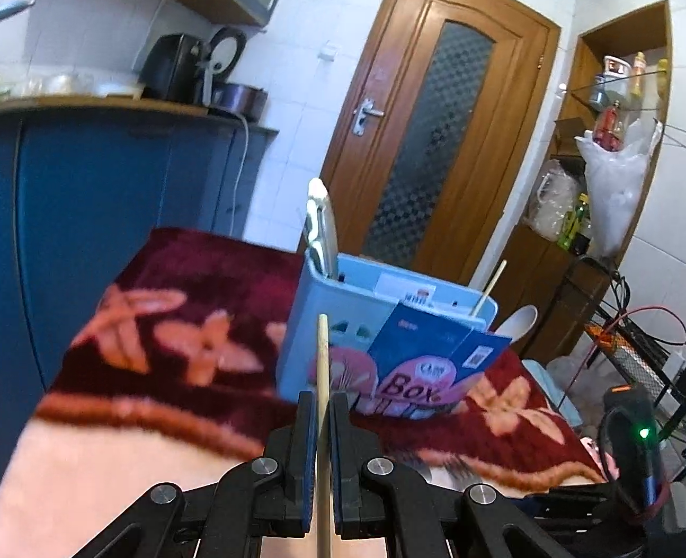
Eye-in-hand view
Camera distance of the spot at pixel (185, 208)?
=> 0.94 meters.
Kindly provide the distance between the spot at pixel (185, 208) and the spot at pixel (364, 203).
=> 0.82 meters.
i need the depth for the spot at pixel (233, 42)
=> 1.15 meters.
